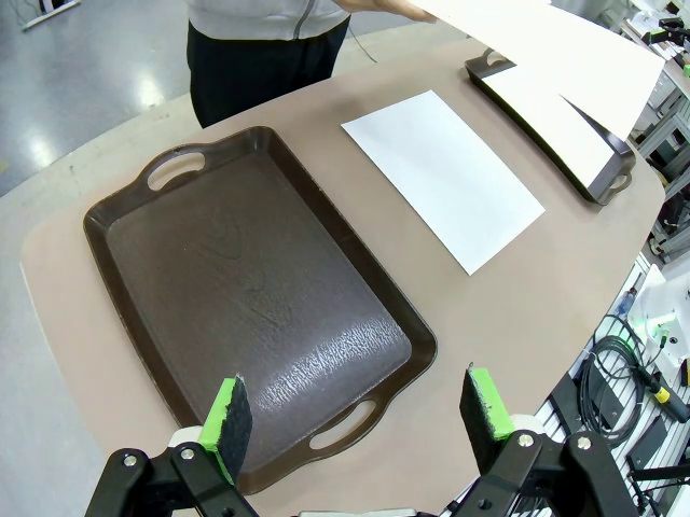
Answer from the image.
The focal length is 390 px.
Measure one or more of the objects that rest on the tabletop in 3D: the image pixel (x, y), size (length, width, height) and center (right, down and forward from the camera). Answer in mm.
- brown serving tray: [225, 257]; [411, 288, 21]; [-113, 31, 438] mm

